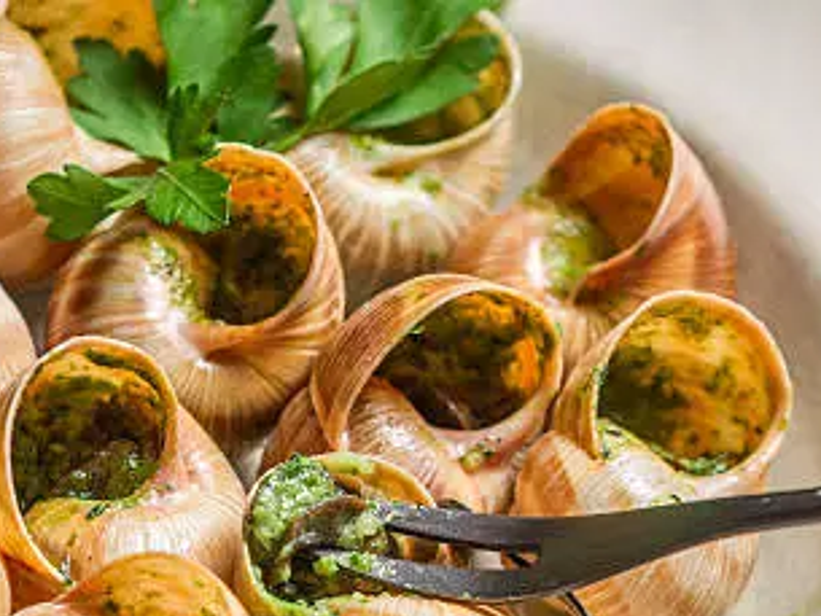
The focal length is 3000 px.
From the image, the width of the shell opening near <84, 437> is estimated at 2.2 cm.
From the image, the width of the fork tine near <448, 579> is estimated at 0.4 cm.
